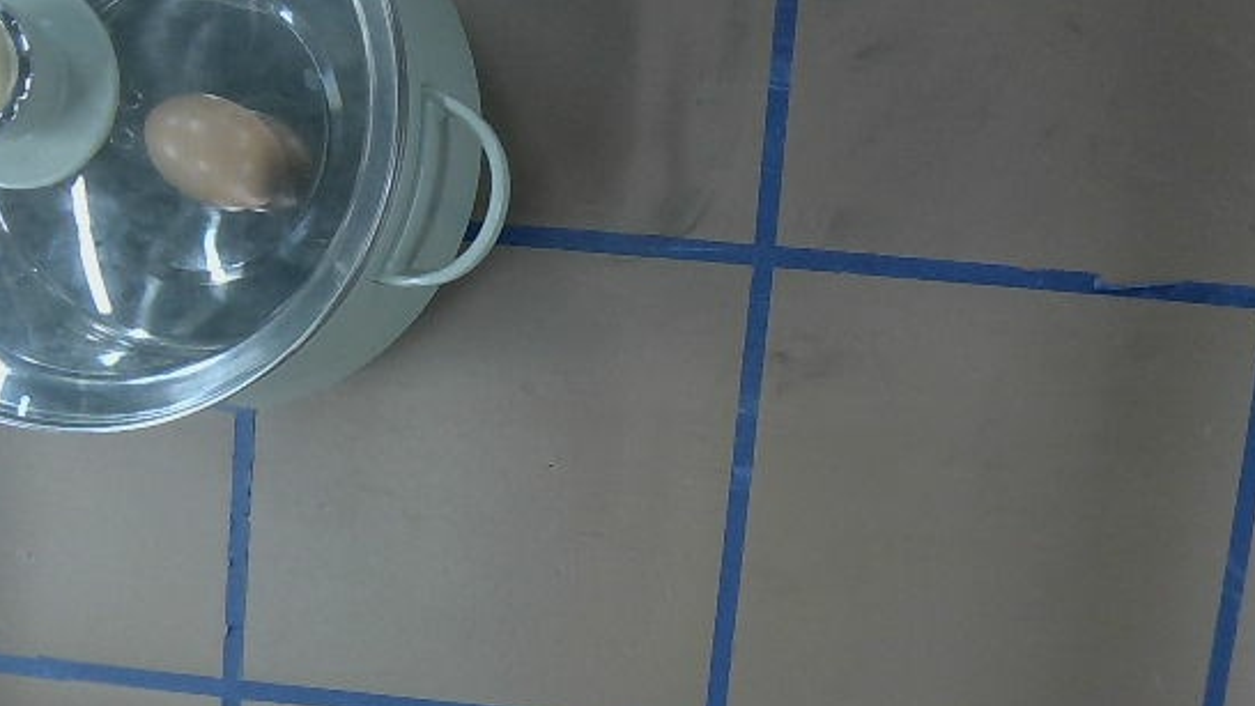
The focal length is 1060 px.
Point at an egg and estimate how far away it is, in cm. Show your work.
Position in the image: (231, 157)
Opposite edges: (209, 203), (241, 107)
Span in pixels = √((241 - 209)² + (203 - 107)²) = 101 px
Actual span ≈ 4.0 cm
Depth = focal length × actual span / span in pixels = 1060 × 4.0 / 101 = 42.0 cm
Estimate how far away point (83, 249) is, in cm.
41.6
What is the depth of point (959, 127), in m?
0.49
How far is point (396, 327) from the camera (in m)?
0.44
